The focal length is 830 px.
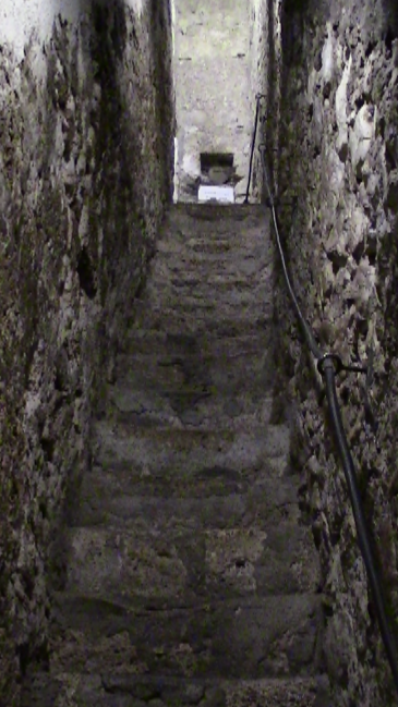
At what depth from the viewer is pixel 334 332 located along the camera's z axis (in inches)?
88.8

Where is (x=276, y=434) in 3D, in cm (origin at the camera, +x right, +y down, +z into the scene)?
(29, 30, 309)

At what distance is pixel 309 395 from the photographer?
2661mm

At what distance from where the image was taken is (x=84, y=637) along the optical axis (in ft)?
7.81

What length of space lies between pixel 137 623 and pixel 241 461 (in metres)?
0.82

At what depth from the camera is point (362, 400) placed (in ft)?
6.18

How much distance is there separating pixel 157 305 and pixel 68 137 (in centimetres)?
154

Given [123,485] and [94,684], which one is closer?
[94,684]

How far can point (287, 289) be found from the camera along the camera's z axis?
319 centimetres

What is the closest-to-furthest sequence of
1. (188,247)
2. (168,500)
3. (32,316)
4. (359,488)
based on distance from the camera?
(359,488), (32,316), (168,500), (188,247)

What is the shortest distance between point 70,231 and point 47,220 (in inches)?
11.0

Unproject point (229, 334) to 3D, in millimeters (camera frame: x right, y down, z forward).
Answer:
(141, -86, 3815)

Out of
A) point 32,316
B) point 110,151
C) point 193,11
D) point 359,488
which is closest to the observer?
point 359,488

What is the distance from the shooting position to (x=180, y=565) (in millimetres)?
2595

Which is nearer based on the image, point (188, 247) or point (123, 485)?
point (123, 485)

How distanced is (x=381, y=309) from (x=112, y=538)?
1.33 metres

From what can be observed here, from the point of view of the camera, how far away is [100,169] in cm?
316

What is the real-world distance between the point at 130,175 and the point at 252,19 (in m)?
4.54

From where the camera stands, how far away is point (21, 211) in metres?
2.14

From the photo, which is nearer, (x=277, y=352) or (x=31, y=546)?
(x=31, y=546)

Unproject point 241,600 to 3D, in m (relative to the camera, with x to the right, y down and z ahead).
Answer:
(0.13, 0.73, 2.45)

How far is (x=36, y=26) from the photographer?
2.24 metres

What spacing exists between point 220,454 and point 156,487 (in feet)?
0.95
